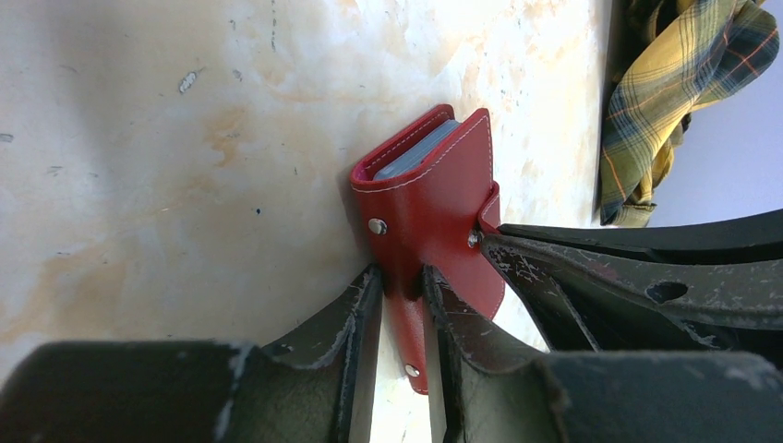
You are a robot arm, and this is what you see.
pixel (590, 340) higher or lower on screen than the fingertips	lower
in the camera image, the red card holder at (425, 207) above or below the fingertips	above
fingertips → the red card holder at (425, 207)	29 millimeters
